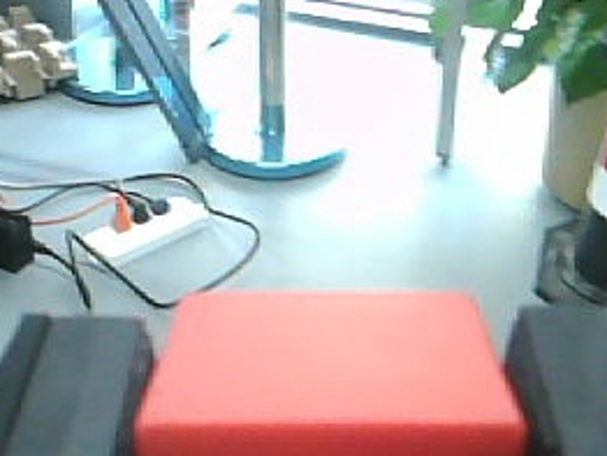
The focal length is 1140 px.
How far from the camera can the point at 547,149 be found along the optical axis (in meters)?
2.100

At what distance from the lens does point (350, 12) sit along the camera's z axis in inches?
109.13

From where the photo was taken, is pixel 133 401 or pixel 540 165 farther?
pixel 540 165

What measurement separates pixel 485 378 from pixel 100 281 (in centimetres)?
182.6

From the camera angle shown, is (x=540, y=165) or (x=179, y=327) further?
(x=540, y=165)

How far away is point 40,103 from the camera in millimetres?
2437

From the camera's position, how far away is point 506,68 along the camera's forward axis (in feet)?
6.184

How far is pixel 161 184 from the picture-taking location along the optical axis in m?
2.121

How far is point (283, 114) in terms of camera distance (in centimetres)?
221.8

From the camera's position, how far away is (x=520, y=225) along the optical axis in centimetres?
205.4

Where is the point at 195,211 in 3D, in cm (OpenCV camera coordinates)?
(-18.9, -2.8, 202.5)

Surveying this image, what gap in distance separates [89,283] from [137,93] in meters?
0.656

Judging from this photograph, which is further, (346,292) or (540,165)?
(540,165)

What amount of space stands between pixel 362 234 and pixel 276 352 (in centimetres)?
191.8

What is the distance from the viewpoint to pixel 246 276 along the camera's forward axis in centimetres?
189.7

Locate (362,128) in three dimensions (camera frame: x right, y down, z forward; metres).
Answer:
(0.118, -0.201, 2.360)

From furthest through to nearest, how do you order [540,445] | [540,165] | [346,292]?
[540,165]
[346,292]
[540,445]

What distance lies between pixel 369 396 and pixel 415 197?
204.3cm

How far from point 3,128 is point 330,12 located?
0.872m

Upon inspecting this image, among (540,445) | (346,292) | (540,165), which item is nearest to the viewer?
(540,445)

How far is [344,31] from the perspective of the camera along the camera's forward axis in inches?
110.64

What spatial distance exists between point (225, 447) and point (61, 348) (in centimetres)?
1.8

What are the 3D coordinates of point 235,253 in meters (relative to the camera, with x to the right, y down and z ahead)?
(-0.116, 0.042, 1.960)
